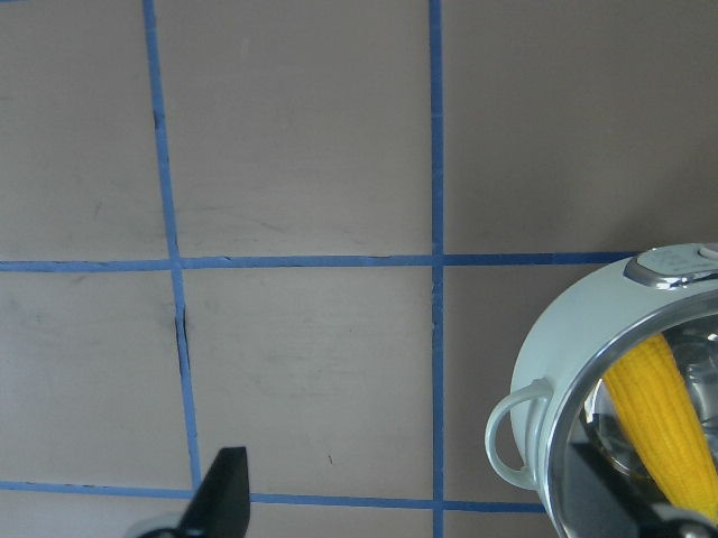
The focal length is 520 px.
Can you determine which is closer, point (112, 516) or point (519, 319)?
point (519, 319)

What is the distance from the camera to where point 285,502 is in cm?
51.2

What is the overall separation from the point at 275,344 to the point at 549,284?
0.250 metres

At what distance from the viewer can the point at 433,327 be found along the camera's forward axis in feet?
1.514

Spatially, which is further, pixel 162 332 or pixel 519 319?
pixel 162 332

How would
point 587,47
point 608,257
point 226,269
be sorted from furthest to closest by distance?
point 226,269, point 608,257, point 587,47

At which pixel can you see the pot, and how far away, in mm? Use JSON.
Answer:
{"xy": [561, 336], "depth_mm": 362}

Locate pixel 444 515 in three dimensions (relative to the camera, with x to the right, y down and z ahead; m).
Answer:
(0.077, 0.237, 0.496)

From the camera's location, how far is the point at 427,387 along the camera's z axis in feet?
1.551

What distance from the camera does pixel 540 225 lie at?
435mm

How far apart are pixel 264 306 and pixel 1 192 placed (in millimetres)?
267

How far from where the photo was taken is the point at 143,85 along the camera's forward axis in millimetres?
447

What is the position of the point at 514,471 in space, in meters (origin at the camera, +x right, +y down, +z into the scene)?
(0.103, 0.139, 0.353)

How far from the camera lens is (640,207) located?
0.424m

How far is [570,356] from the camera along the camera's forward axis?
336 mm

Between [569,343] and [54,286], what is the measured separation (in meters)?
0.457

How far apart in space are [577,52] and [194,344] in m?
0.415

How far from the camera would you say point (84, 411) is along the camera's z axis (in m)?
0.515
